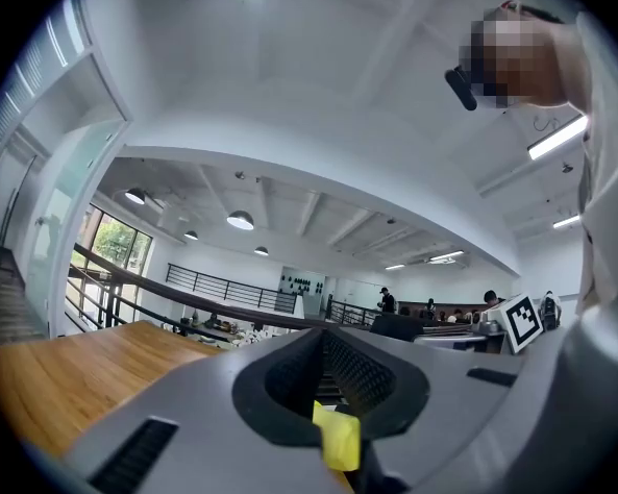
Question: Camera distance of the spot at pixel (183, 278)? A rough figure will do. Spell it out.
Answer: six hundred thirty-six centimetres

Question: From the camera, how far is the spot at pixel (291, 251)? A rough figure will do. Spell it out.
Answer: seven hundred fifteen centimetres

Question: Of the spot at pixel (201, 268) and the spot at pixel (334, 107), which sits deeper in the scene?
Answer: the spot at pixel (201, 268)

Question: How far back from the lens is the spot at pixel (322, 204)? A rough figure will do. Spell it out.
Answer: four hundred sixty-one centimetres

Question: How far from the camera would you say the spot at pixel (305, 325) is? A rough figure will do. Spell it out.
Answer: one hundred five centimetres

Question: Give me the range from the camera to the spot at pixel (447, 178). A rough figure will do. Spell it out.
Answer: one hundred eighty centimetres

